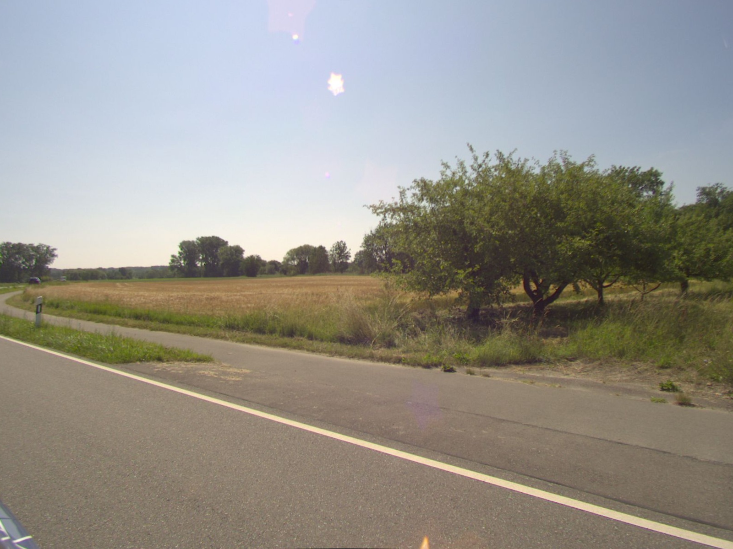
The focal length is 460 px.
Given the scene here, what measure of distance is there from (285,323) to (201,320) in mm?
4572

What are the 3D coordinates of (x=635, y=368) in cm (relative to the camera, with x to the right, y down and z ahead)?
(489, 166, 856)

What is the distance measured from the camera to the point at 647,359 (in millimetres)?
8796

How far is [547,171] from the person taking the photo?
14101mm

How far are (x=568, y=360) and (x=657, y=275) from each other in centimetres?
1204

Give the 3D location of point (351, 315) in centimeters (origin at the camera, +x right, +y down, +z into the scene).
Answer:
(-37, 96, 1102)

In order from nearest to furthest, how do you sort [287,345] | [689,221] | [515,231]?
[287,345]
[515,231]
[689,221]

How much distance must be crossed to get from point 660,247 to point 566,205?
3.42 m

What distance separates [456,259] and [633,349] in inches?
225

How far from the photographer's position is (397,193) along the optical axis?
44.7 ft

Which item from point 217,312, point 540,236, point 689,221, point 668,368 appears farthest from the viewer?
point 689,221

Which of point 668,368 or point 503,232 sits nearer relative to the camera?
point 668,368

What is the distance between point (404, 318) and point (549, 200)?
536 centimetres

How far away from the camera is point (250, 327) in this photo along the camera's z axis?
44.4 ft

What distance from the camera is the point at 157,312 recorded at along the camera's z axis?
19.3 meters

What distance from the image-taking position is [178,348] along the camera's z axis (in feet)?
37.2

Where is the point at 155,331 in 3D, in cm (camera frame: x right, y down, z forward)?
(-707, 187, 1503)

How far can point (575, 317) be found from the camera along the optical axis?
54.9 ft

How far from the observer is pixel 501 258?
561 inches

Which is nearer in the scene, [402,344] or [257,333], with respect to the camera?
[402,344]

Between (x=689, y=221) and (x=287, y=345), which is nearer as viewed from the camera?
(x=287, y=345)

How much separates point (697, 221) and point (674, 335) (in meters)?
17.4

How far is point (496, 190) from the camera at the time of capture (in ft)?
49.8
